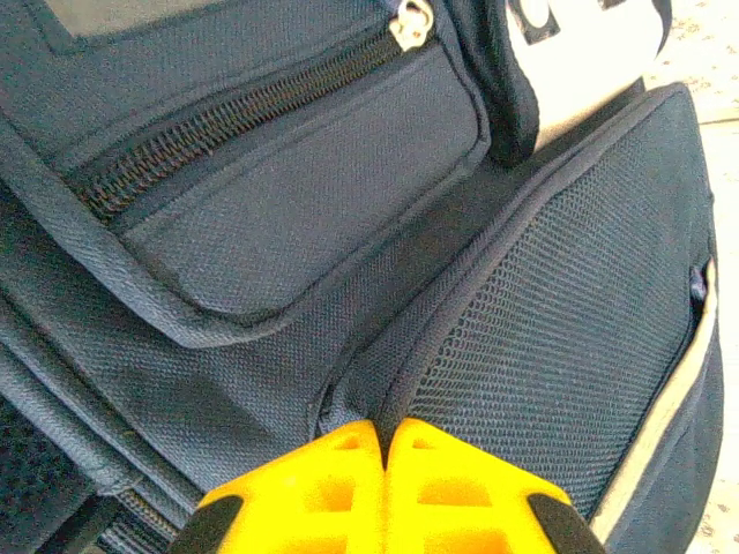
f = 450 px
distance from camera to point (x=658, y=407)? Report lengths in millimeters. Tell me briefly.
166 mm.

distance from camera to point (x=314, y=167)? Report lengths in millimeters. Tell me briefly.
113 mm.

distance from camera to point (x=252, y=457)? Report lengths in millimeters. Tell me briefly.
107 mm.

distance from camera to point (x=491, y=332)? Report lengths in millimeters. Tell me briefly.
112 mm.

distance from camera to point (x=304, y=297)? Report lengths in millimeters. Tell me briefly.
110 mm.

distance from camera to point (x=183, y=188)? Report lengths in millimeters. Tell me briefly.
96 mm.

